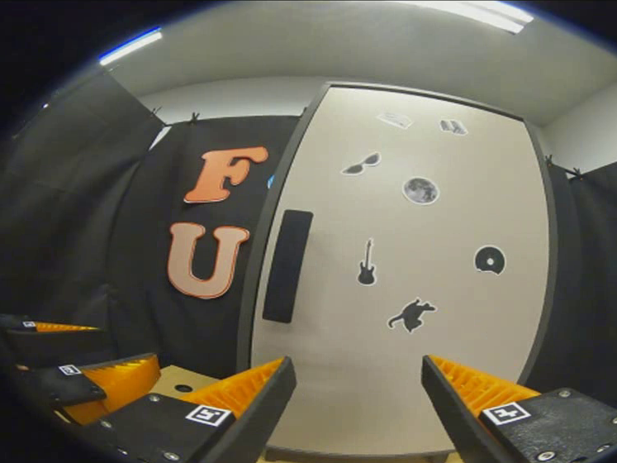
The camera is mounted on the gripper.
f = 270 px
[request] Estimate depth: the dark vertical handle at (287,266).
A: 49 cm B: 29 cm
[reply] B
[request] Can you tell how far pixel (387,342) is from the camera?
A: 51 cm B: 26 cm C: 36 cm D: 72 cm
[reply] B
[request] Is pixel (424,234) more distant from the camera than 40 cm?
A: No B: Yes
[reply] A
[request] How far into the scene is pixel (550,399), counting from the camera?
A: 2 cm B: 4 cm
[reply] B
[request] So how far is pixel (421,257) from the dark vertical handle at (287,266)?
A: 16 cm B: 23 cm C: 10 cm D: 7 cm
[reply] A
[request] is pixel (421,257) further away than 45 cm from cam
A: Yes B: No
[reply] B
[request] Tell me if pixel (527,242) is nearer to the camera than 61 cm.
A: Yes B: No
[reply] A
